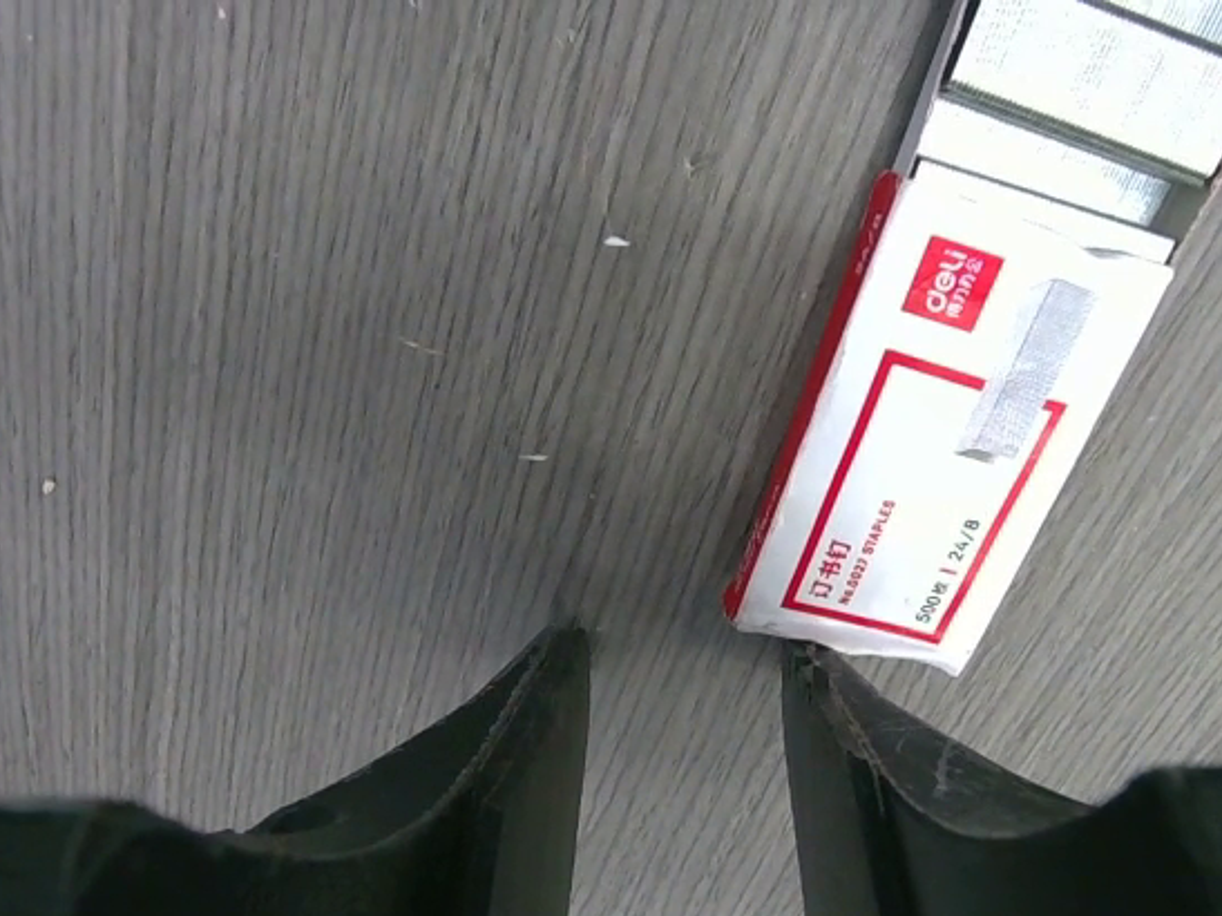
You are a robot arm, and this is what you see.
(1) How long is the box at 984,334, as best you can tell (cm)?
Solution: 6.7 cm
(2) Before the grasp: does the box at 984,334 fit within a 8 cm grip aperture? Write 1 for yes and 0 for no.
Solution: 1
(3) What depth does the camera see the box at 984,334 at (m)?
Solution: 0.114 m
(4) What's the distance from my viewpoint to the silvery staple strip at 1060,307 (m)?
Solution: 0.112 m
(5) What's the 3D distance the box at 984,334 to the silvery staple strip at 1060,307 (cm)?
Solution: 1.0 cm
